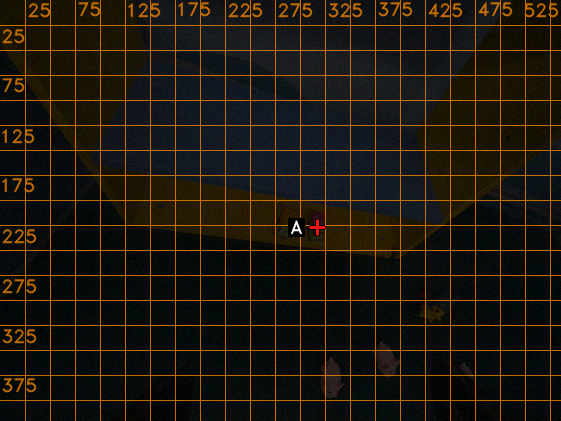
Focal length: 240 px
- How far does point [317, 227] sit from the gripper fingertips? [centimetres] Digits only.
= 34
